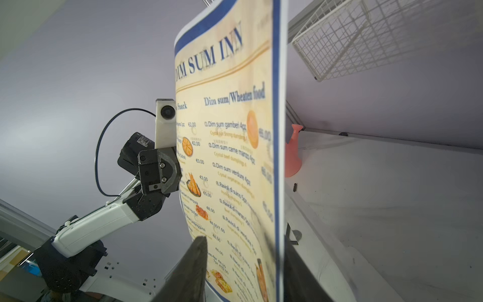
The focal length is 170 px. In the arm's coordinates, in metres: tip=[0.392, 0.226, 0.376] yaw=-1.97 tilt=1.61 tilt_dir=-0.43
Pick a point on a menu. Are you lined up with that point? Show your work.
Menu: pixel (230, 46)
Where the gripper would land, going straight down: (254, 258)
Error right in the image ~ 0.056 m (as if seen from straight overhead; perspective puts the point's pixel left of the landing spot)
Error up in the image ~ 0.030 m
Image right, in the arm's axes = (cos(yaw), sin(yaw)) = (cos(-1.97), sin(-1.97)) = (-0.389, -0.921)
Image up, in the arm's axes = (-sin(yaw), cos(yaw)) = (0.921, -0.389)
Move = error right * image right + error up * image up = 0.056 * (-0.389, -0.921) + 0.030 * (0.921, -0.389) = (0.006, -0.063) m
Goal = tip + move = (0.392, 0.226) + (0.006, -0.063) = (0.398, 0.163) m
Length of the move = sqrt(0.006**2 + (-0.063)**2) = 0.063 m
Lined up (within 0.02 m)? 0.063 >= 0.02, so no
